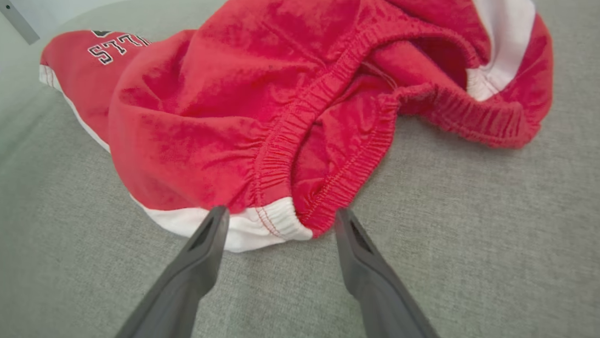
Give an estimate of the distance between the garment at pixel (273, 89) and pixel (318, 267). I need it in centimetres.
9.7 cm
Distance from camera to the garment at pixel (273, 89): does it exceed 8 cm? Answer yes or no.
yes
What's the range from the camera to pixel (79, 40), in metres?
0.195 m
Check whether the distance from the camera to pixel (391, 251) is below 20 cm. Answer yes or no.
yes
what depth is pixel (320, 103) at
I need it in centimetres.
14.8 cm
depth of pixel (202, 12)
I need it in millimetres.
291 mm
